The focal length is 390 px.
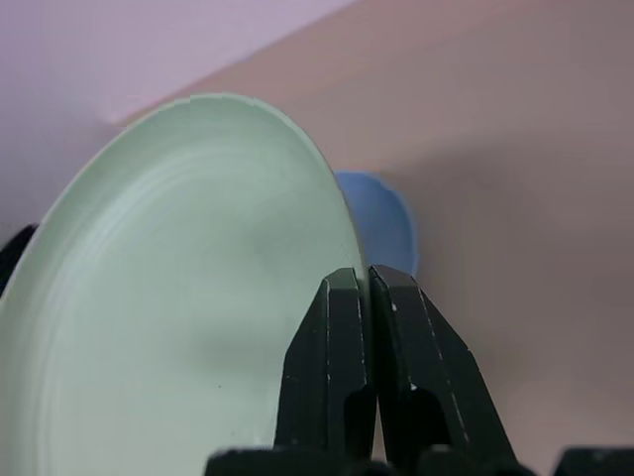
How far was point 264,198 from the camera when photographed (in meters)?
0.142

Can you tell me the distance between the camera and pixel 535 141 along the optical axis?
0.254 m

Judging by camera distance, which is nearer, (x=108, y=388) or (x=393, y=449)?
(x=393, y=449)

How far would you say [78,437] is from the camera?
0.167m

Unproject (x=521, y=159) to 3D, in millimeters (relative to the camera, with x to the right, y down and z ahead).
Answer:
(137, -53, 252)

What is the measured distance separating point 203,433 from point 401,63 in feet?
1.238

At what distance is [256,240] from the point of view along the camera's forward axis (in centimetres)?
14.3

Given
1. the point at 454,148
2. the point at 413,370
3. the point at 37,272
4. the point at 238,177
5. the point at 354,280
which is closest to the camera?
the point at 413,370

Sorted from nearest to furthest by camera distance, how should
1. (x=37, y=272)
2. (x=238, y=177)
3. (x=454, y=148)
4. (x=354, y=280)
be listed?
1. (x=354, y=280)
2. (x=238, y=177)
3. (x=37, y=272)
4. (x=454, y=148)

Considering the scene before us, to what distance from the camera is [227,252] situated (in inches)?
5.89

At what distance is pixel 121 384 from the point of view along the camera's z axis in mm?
161

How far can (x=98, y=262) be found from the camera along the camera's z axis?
19.2 cm

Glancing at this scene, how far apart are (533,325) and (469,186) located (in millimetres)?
101

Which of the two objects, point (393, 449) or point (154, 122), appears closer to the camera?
point (393, 449)

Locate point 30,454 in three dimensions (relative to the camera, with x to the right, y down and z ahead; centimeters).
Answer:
(-12.5, 9.5, 17.2)

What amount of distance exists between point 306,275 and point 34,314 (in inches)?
6.03

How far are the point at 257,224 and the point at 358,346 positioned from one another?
8.4cm

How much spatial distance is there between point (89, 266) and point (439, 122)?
26.5cm

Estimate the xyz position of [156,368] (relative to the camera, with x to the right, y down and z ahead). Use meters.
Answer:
(-0.060, 0.050, 0.151)

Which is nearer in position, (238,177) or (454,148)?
(238,177)

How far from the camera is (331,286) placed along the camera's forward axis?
83 millimetres

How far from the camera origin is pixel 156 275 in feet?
0.553

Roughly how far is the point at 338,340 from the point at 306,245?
5.9 centimetres
